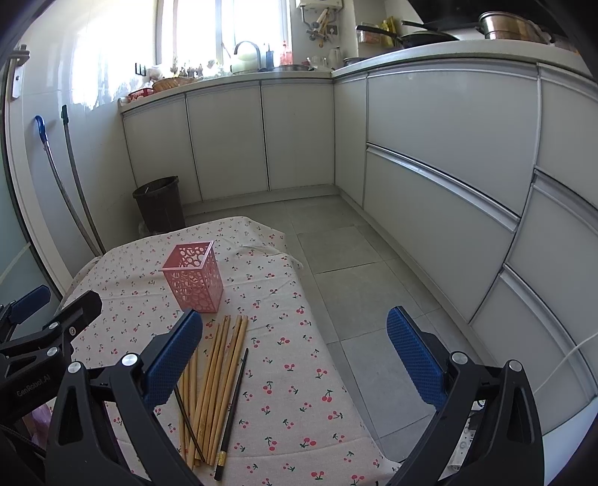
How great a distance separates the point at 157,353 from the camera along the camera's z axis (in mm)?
69

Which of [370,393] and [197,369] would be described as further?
[370,393]

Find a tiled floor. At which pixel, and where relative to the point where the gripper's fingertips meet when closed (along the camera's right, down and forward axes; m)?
[359,284], offset (0.225, 0.095, 0.652)

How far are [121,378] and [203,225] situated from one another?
62.0 centimetres

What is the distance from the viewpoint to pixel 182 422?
202 mm

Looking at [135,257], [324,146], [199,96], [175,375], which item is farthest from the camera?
[324,146]

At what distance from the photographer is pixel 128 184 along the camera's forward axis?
101.4 centimetres

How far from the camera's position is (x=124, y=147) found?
944mm

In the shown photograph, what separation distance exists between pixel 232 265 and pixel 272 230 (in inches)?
8.13

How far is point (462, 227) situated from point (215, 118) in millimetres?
1196

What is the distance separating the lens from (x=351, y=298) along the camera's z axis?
72.9 cm

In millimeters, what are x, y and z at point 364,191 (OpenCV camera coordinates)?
(325, -261, 1023)

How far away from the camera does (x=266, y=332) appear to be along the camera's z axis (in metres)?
0.335

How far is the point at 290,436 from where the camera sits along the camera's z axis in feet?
0.654

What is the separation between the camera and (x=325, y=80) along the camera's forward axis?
102.0 centimetres

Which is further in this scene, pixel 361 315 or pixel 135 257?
pixel 361 315

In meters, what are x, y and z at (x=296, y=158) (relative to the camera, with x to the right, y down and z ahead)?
(0.011, -0.510, 1.257)

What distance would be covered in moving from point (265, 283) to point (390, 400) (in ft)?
1.355
